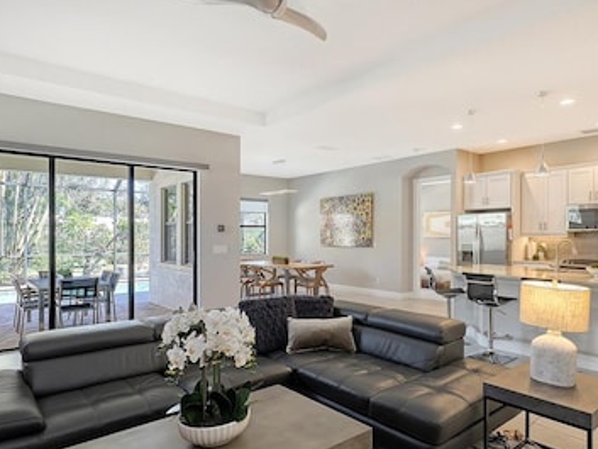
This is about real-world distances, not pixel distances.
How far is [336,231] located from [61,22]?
22.6 feet

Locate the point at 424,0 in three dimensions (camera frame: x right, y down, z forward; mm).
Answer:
(931, -1619, 3092)

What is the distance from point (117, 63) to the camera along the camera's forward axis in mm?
4593

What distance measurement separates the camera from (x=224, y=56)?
428 centimetres

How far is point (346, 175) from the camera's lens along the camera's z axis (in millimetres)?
9715

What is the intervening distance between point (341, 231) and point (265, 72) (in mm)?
5537

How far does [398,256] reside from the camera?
8357 millimetres

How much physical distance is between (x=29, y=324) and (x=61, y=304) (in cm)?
76

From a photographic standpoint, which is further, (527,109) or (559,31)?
(527,109)

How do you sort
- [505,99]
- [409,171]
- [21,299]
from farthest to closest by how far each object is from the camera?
[409,171] → [21,299] → [505,99]

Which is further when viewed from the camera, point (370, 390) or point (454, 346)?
point (454, 346)

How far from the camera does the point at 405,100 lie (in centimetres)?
477

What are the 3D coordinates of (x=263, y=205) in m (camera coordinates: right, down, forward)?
(-0.80, -0.45, 11.09)

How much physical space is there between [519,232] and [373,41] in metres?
4.67

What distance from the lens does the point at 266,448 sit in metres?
1.83

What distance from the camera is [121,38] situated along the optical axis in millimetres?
4017

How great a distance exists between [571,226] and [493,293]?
288cm

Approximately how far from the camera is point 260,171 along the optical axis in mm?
10440

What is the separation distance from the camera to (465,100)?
15.4 feet

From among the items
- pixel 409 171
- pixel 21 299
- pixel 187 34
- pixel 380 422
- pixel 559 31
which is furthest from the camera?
pixel 409 171

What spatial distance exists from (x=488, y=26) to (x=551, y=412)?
2804mm

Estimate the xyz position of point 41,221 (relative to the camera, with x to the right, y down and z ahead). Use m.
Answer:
(-2.96, -0.02, 5.50)

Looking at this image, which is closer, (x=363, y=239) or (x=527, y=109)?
(x=527, y=109)
